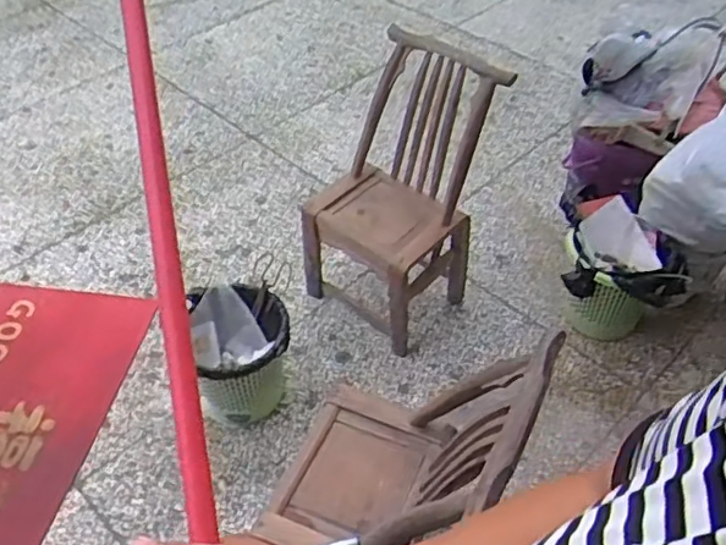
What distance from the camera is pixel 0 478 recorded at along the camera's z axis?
1.73 m

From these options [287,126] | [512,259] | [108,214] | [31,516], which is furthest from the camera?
[287,126]

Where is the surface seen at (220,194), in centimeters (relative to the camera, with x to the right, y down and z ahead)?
(-50.0, -27.2, 251.2)

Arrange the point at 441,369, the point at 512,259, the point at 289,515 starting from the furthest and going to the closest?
the point at 512,259 > the point at 441,369 > the point at 289,515

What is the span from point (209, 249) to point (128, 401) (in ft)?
1.90

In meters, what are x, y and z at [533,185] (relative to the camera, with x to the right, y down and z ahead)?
(0.557, -0.285, 2.339)

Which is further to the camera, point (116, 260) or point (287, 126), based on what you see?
point (287, 126)

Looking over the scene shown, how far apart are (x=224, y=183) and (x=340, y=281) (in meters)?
0.64

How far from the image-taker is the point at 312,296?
6.990ft

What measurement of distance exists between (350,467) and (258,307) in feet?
1.76

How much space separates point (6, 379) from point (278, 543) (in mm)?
1092

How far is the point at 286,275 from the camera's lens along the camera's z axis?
2200 mm

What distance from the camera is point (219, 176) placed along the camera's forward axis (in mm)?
2594

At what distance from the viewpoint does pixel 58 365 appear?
198.9 cm

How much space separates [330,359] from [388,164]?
0.98m

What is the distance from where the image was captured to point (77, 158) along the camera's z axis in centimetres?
272.5

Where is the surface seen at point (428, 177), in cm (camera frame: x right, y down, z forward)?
(20.4, -29.5, 223.2)

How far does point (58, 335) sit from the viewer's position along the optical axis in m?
2.07

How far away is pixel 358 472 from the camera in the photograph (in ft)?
4.52

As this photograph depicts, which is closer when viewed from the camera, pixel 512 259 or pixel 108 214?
pixel 512 259

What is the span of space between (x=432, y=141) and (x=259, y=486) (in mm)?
1066

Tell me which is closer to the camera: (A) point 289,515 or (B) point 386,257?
(A) point 289,515

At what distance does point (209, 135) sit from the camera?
9.144 ft
